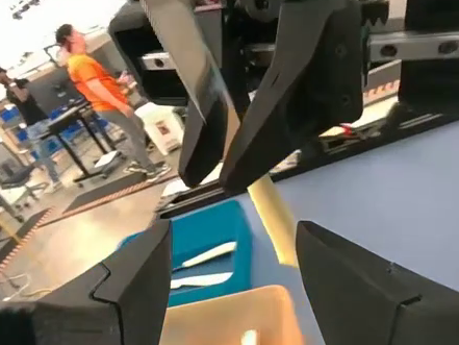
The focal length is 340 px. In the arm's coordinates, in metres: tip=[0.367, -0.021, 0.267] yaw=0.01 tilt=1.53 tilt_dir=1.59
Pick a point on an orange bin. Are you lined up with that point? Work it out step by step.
Orange bin: pixel (212, 323)
Spot straight below the gripper: below the picture
Offset right in the picture ≈ -0.115 m
Offset up in the picture ≈ 0.211 m
Picture right, in the arm's axes = (cos(yaw), sin(yaw)) = (cos(0.01), sin(0.01)) = (1.000, 0.010)
Picture up, in the arm's axes = (-sin(yaw), cos(yaw)) = (-0.010, 1.000)
Move = offset right × picture right + offset up × picture up = -0.115 × (1.000, 0.010) + 0.211 × (-0.010, 1.000) = (-0.117, 0.210) m
New position = tip + move = (0.367, -0.021) + (-0.117, 0.210) = (0.250, 0.189) m
Length of the move = √((-0.117)² + 0.210²) = 0.240 m
Lined up (within 0.02 m)? 0.240 ≥ 0.02, so no
